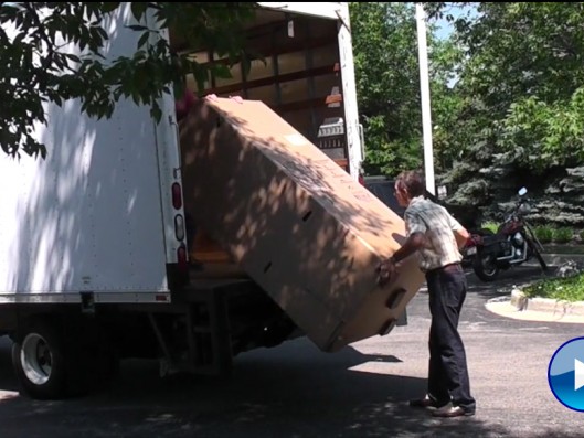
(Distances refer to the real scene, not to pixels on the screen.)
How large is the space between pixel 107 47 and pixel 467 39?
7.30 metres

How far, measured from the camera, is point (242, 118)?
6.67 meters

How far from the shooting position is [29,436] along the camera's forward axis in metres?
6.22

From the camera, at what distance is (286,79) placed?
27.3 ft

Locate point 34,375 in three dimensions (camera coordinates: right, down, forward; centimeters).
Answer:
(-221, 135, 726)

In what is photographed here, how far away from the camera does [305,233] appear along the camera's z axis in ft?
19.6

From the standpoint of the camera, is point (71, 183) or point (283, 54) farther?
point (283, 54)

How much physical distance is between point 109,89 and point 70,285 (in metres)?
2.32

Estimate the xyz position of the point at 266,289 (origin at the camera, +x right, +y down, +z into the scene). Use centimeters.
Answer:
(-18, 51, 608)

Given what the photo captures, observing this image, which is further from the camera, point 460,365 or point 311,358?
point 311,358

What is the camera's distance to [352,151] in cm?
771

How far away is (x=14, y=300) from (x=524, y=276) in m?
9.69

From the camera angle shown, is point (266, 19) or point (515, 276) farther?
point (515, 276)

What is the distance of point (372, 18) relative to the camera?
15.7m

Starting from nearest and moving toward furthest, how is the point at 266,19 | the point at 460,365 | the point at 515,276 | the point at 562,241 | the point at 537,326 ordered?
the point at 460,365
the point at 266,19
the point at 537,326
the point at 515,276
the point at 562,241

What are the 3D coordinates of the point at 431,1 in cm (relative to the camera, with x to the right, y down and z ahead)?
(68, -106, 414)

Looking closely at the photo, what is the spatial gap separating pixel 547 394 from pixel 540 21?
574 cm

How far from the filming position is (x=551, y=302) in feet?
33.4

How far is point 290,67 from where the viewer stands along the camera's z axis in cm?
825

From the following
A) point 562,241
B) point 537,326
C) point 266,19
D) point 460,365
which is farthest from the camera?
point 562,241

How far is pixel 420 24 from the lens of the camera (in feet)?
51.3

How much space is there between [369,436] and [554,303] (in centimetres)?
511

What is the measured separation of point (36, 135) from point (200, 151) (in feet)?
4.31
